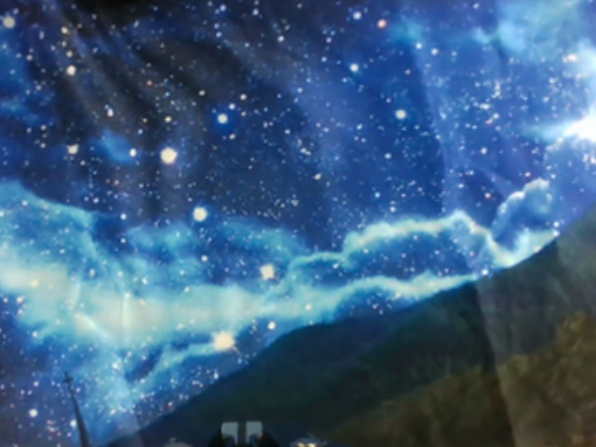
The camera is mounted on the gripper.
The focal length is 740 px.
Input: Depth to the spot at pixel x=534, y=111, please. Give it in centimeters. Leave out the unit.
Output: 44.5
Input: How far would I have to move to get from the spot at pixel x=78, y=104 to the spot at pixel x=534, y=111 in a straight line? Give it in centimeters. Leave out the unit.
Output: 26.3
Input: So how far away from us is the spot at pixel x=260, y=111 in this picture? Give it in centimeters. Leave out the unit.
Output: 43.2
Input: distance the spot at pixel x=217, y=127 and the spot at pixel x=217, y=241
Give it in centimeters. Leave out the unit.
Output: 6.6
